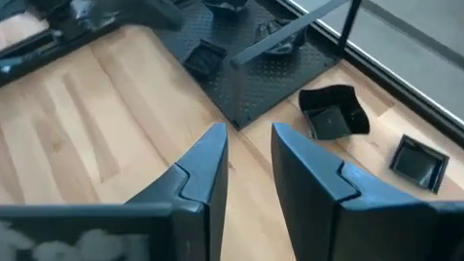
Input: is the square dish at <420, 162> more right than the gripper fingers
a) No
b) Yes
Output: b) Yes
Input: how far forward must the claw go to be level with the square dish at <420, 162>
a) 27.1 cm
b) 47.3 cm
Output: a) 27.1 cm
